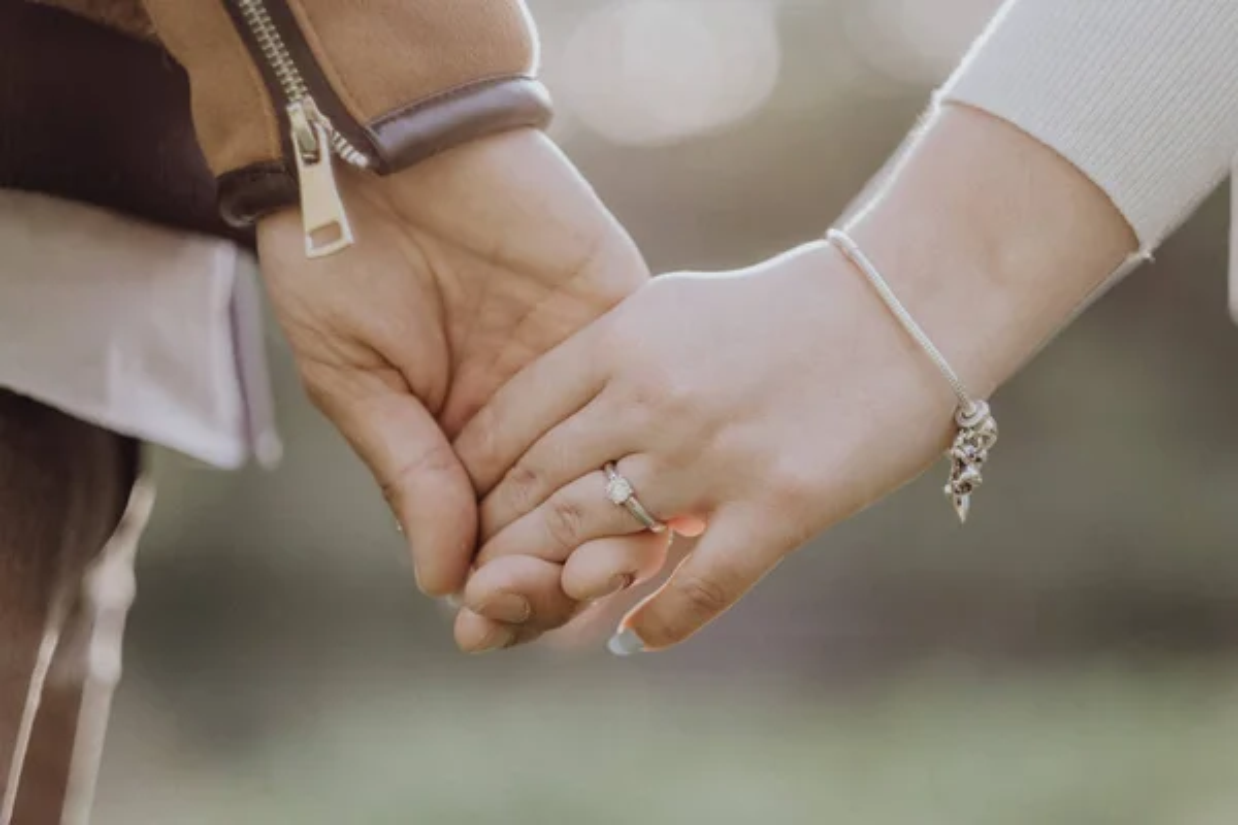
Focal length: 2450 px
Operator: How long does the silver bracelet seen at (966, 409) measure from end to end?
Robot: Roughly 6.4 cm
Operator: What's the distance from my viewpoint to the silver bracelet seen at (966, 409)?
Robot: Roughly 54.1 cm
